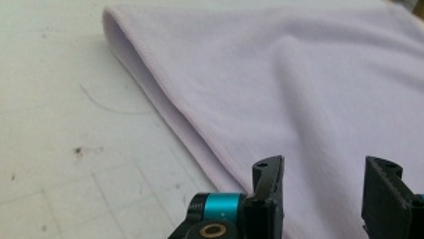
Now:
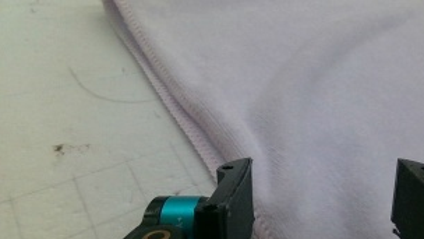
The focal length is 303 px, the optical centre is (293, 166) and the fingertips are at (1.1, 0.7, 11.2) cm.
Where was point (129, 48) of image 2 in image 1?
[128, 69]
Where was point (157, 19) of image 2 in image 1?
[159, 42]
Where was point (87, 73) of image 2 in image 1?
[95, 89]
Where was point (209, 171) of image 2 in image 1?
[202, 169]
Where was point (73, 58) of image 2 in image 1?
[82, 76]
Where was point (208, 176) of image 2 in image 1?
[201, 174]
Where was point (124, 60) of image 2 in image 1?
[126, 79]
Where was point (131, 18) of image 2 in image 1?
[138, 41]
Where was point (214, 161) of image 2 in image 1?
[205, 161]
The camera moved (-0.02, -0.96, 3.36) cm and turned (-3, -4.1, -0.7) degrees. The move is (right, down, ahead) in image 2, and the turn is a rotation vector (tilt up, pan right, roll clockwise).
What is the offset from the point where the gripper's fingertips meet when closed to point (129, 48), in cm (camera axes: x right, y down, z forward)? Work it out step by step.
Same point in image 1: (128, 69)
Lens distortion: small
Without the rotation = (128, 69) rotated by (3, 4.1, 0.7) degrees = (154, 53)
Shift in x = 154 - 129 = 25 px
Pixels from centre = 154 - 293 = -139 px
Depth = (focal length · move right - pixels from centre · move ahead) / shift = (303 · (-0.02) - (-139) · 3.36) / 25 = (-6.06 - (-467.04)) / 25 = 460.98 / 25 = 18.4 cm
Right of the camera = (x - centre x) · depth / focal length = (129 - 293) · 18.4 / 303 = -10.0 cm
Down from the camera = (y - centre y) · depth / focal length = (48 - 166) · 18.4 / 303 = -7.2 cm
Offset = (right, down, depth) - fingertips = (-10.0, -7.2, 18.4) - (1.1, 0.7, 11.2) = (-11.1, -7.9, 7.2) cm
Would the fingertips close on that exact spot? no
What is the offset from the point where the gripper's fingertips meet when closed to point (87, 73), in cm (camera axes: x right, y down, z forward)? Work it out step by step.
Same point in image 1: (95, 89)
Lens distortion: small
Without the rotation = (95, 89) rotated by (3, 4.1, 0.7) degrees = (123, 73)
Shift in x = 123 - 87 = 36 px
Pixels from centre = 123 - 293 = -170 px
Depth = (focal length · move right - pixels from centre · move ahead) / shift = (303 · (-0.02) - (-170) · 3.36) / 36 = (-6.06 - (-571.2)) / 36 = 565.14 / 36 = 15.7 cm
Right of the camera = (x - centre x) · depth / focal length = (87 - 293) · 15.7 / 303 = -10.7 cm
Down from the camera = (y - centre y) · depth / focal length = (73 - 166) · 15.7 / 303 = -4.8 cm
Offset = (right, down, depth) - fingertips = (-10.7, -4.8, 15.7) - (1.1, 0.7, 11.2) = (-11.8, -5.5, 4.5) cm
Would the fingertips close on that exact spot? no
